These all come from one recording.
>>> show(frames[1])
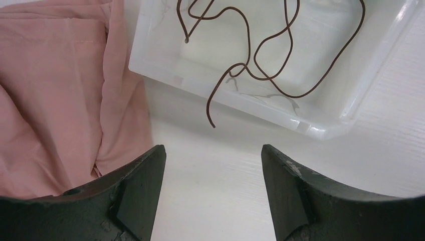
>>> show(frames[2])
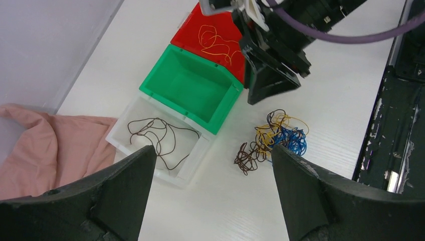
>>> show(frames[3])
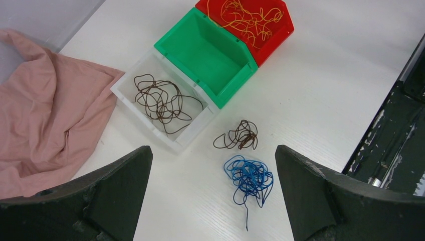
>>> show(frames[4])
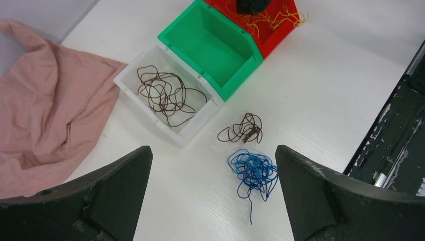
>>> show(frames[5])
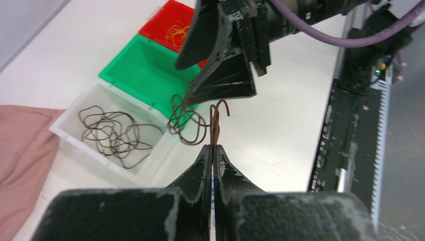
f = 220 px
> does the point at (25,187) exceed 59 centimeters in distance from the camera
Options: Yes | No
No
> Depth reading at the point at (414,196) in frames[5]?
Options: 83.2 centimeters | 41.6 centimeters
41.6 centimeters
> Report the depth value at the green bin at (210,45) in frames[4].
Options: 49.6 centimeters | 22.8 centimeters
49.6 centimeters
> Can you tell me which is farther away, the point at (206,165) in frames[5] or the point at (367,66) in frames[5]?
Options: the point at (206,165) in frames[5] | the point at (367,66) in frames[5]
the point at (367,66) in frames[5]
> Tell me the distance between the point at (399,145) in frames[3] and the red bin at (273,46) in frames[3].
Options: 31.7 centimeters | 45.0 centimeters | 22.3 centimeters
31.7 centimeters
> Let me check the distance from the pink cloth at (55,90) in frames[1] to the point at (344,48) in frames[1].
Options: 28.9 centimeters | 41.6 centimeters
28.9 centimeters
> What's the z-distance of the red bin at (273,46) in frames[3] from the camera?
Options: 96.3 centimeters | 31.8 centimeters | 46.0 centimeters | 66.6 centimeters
46.0 centimeters
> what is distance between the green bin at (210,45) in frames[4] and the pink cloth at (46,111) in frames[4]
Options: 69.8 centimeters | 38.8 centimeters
38.8 centimeters
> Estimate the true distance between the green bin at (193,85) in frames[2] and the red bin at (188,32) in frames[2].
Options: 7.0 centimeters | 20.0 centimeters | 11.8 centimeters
11.8 centimeters
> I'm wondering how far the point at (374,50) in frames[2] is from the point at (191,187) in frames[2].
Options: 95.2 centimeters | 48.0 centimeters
48.0 centimeters
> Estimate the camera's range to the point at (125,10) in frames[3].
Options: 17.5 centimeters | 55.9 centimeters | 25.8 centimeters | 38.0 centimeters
55.9 centimeters
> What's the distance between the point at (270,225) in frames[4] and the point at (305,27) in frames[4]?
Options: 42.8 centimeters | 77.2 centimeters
42.8 centimeters
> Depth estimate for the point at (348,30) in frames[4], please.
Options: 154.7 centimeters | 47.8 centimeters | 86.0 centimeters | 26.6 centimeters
47.8 centimeters
